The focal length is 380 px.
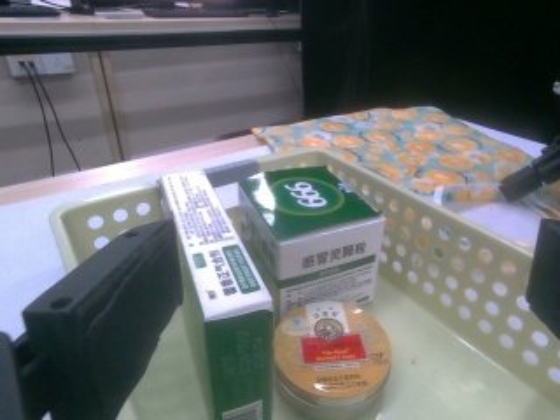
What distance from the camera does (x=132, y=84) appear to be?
4.894ft

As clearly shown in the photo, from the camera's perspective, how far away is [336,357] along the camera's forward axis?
0.214 metres

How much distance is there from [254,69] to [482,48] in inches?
40.31

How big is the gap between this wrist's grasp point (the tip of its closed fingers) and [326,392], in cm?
12.3

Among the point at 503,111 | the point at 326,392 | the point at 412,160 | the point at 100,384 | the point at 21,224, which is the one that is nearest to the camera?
the point at 100,384

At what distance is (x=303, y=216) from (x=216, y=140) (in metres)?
1.561

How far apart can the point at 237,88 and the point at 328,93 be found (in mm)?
407

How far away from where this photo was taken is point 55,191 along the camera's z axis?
0.468 meters

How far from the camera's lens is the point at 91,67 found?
1383 millimetres

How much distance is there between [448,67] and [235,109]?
0.974 m

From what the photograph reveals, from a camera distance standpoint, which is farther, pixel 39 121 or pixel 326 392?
pixel 39 121

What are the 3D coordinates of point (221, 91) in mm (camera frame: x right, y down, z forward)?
(-251, -516, 1686)

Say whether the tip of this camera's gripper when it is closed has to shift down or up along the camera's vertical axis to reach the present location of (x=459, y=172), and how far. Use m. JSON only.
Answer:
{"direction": "up", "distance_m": 0.059}

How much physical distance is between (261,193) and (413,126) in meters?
0.472

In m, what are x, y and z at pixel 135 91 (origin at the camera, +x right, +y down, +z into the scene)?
(-0.548, -0.453, 1.508)

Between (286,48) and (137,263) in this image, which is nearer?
(137,263)

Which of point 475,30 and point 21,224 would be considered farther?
point 475,30

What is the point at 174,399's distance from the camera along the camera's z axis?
0.746 feet

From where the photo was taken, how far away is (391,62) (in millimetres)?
1307

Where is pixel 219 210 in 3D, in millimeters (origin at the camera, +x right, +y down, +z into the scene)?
(-33, 0, 219)

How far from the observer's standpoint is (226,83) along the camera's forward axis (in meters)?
1.683

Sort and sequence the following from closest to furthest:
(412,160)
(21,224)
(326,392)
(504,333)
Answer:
1. (326,392)
2. (504,333)
3. (21,224)
4. (412,160)

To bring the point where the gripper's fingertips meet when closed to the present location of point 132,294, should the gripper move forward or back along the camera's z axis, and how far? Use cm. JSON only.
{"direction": "back", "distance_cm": 3.7}

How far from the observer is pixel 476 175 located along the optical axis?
0.484 m

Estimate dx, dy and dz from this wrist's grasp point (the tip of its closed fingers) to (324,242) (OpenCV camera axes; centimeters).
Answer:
(0.8, 1.3, 12.4)

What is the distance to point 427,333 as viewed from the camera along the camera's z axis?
0.257 m

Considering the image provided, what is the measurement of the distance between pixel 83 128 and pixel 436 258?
1478mm
